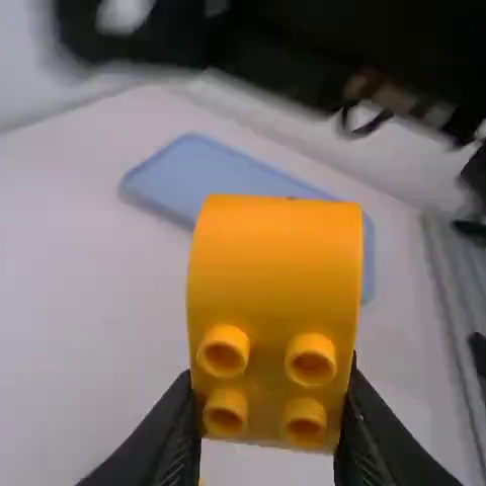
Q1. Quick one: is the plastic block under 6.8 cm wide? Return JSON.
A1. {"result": true}

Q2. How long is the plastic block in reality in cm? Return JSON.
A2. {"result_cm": 5.4}

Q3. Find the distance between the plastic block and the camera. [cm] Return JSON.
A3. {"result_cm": 7.5}

